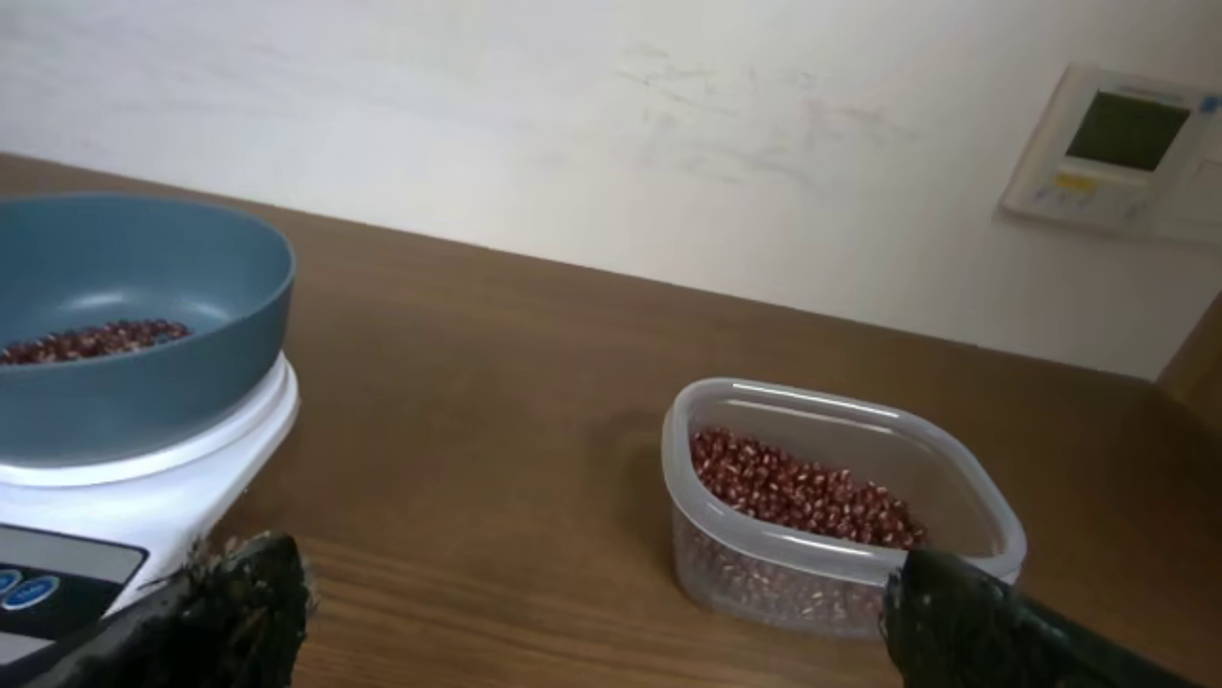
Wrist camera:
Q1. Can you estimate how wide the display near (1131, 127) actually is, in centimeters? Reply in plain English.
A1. The width across the display near (1131, 127) works out to 5.4 cm.

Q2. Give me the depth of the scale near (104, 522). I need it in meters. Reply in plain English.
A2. Looking through the camera, the scale near (104, 522) is about 0.253 m away.

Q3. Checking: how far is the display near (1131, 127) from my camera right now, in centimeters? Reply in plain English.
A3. The depth of the display near (1131, 127) is 52.6 cm.

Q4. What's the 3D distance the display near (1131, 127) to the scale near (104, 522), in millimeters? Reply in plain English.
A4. The segment joining the display near (1131, 127) and the scale near (104, 522) has a length of 757 mm.

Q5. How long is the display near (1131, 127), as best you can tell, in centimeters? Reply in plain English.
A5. The object referred to as the display near (1131, 127) is roughly 8.1 cm long.

